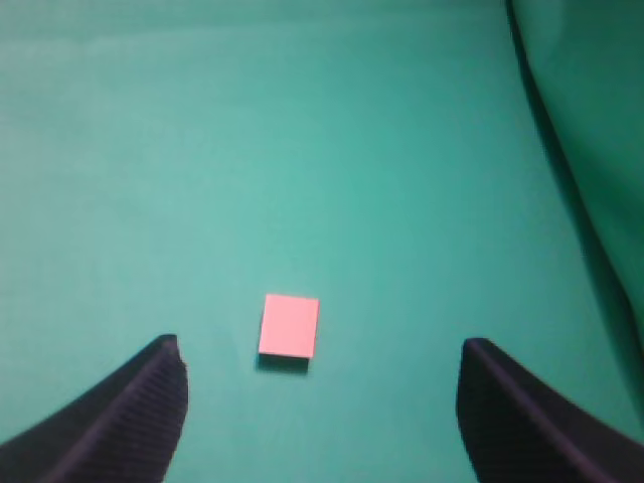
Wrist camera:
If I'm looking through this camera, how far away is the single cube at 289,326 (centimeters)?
Looks like 26 centimeters.

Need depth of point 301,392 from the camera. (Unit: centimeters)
It's 28 centimeters away.

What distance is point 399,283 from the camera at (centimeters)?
Estimated at 30 centimeters.

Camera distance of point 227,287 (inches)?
Estimated at 11 inches.

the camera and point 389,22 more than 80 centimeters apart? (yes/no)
no

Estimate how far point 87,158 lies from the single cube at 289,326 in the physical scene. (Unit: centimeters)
Looks like 16 centimeters.

